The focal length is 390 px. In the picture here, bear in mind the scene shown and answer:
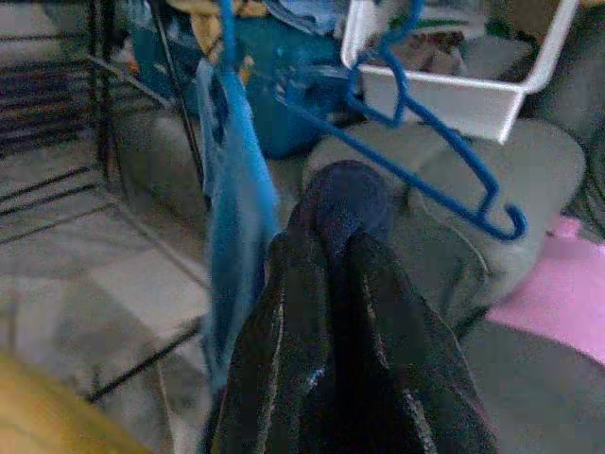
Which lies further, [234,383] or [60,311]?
[60,311]

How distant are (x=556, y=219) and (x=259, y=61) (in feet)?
2.43

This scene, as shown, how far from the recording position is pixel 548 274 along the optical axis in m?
0.68

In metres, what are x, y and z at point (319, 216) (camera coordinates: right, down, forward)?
(0.003, -0.002, 0.092)

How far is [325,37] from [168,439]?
91.9cm

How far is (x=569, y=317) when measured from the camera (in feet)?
1.93

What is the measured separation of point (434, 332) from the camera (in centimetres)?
6.5

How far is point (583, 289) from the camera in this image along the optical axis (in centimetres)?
65.8

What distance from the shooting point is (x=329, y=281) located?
0.08 meters

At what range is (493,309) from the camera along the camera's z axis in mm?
625

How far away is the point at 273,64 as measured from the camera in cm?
77.9

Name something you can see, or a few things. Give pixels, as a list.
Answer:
- blue plastic hanger (425,161)

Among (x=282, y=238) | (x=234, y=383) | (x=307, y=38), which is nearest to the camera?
(x=234, y=383)

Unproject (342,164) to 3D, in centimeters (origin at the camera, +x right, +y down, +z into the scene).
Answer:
(1.0, -1.7, 10.6)

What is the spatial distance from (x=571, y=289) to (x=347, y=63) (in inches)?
23.54

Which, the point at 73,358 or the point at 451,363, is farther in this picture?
the point at 73,358

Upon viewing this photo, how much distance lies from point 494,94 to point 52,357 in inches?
44.45

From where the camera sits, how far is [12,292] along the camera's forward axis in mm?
1041
